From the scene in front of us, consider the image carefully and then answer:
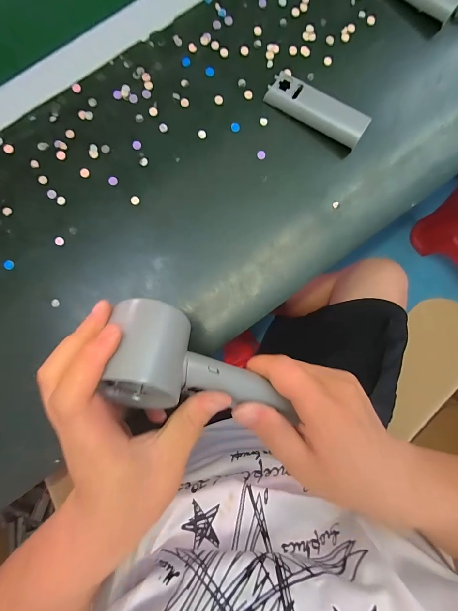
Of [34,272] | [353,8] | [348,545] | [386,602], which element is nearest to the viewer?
[386,602]

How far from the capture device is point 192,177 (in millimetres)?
299

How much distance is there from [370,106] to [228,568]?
43.9cm

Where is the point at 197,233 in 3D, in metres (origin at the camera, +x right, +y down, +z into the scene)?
(-0.032, -0.073, 0.298)

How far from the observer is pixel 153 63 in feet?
0.995

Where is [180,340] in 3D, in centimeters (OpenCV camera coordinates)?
(-3.2, 2.3, 19.4)

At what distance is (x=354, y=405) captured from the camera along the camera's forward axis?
199 mm

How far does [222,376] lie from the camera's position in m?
0.199

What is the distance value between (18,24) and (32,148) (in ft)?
3.176

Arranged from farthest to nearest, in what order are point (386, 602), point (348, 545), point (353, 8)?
1. point (353, 8)
2. point (348, 545)
3. point (386, 602)

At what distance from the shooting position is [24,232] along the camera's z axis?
288mm

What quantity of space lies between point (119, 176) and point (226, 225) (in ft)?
0.384

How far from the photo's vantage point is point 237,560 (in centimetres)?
22.2

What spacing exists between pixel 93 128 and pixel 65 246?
12.3 cm

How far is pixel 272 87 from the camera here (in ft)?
0.963

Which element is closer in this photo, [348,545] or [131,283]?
[348,545]

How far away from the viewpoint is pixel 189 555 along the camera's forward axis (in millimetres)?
234

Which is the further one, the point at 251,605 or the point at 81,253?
the point at 81,253

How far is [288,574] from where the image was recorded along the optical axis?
0.209 metres

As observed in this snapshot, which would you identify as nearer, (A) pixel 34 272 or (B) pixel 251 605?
(B) pixel 251 605

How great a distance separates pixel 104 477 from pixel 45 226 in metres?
0.237

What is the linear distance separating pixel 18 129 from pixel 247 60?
24.3 centimetres

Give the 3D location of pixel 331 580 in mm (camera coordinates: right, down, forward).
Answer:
(70, 187, 202)
